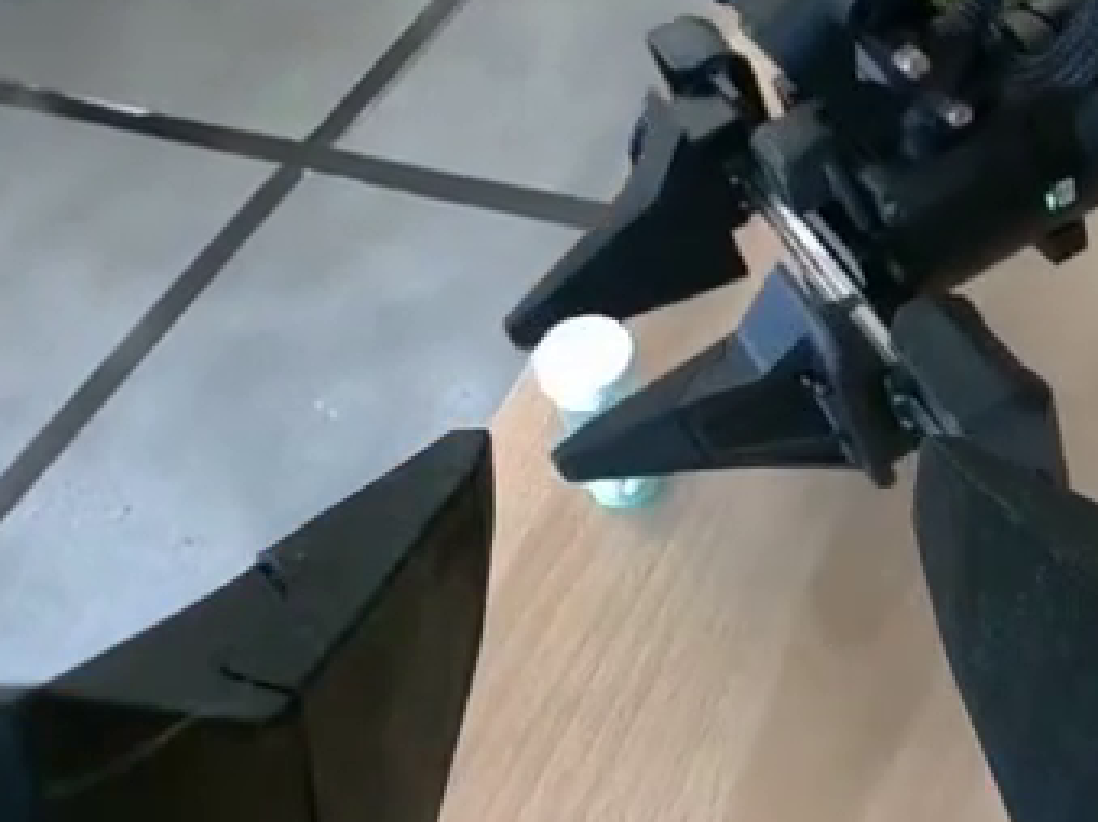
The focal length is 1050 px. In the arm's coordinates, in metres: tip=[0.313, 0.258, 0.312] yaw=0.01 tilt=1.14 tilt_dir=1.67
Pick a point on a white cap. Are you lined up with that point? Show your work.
White cap: pixel (584, 383)
Going straight down, the gripper lands: below the image
Gap right in the image ≈ -0.045 m
Gap up in the image ≈ 0.113 m
Image right, in the arm's axes = (cos(yaw), sin(yaw)) = (cos(0.01), sin(0.01)) = (1.000, 0.010)
Image up, in the arm's axes = (-sin(yaw), cos(yaw)) = (-0.010, 1.000)
Move = gap right × image right + gap up × image up = -0.045 × (1.000, 0.010) + 0.113 × (-0.010, 1.000) = (-0.046, 0.113) m
New position = tip + move = (0.313, 0.258) + (-0.046, 0.113) = (0.267, 0.371) m
Length of the move = √((-0.046)² + 0.113²) = 0.122 m
Lined up (within 0.02 m)? 0.122 ≥ 0.02, so no
